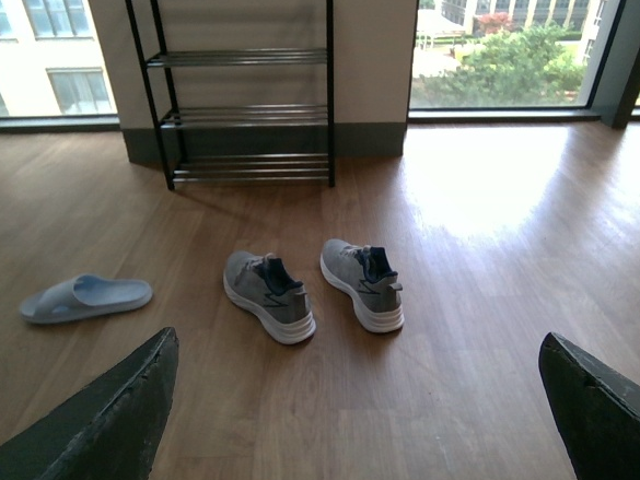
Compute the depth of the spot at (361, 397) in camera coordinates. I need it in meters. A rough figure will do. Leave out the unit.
0.69

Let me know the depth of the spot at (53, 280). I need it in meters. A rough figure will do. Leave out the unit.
0.95

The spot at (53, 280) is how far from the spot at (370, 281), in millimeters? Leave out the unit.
693

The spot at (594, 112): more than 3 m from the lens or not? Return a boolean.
False

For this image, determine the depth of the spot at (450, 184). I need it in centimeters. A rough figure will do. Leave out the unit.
134

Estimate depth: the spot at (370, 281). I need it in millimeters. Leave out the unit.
773

